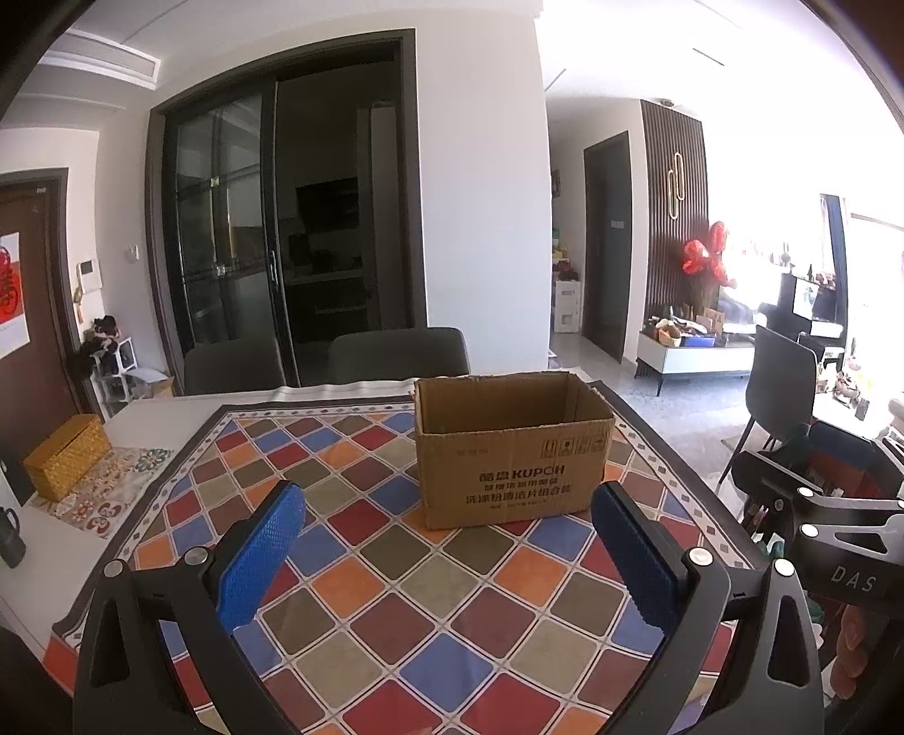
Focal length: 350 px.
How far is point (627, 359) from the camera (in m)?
2.74
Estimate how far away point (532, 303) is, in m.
1.59
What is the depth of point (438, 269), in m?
1.49
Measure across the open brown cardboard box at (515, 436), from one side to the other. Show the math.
Physical size ~ 20.6 cm
Edge pixels: (511, 373), (521, 521)
Apparent size = sqrt((521 - 511)**2 + (521 - 373)**2) = 148 px
